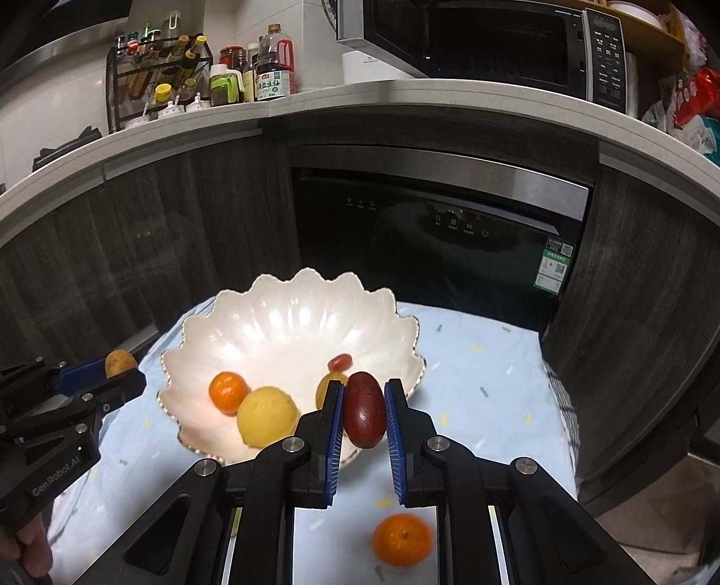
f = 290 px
What's farther from the viewpoint: the point at column 525, row 90 or the dark red oval fruit seen at column 364, row 409? Tell me briefly.
=> Looks like the point at column 525, row 90.
What's the range from the camera to the orange mandarin seen at column 402, row 538, in mm? No need to be exact. Tell me briefly.
=> Roughly 150 millimeters.
Depth reading at the point at column 417, row 529, in mm? No need to be exact. Tell me briefly.
=> 157 millimeters.
At what distance from the camera does the point at column 221, row 206 appear, in mm? No need to be exact. Tell me briefly.
=> Approximately 552 millimeters.
Check: the point at column 376, row 113 nearer than 950 millimeters to camera? (yes/no)
=> Yes
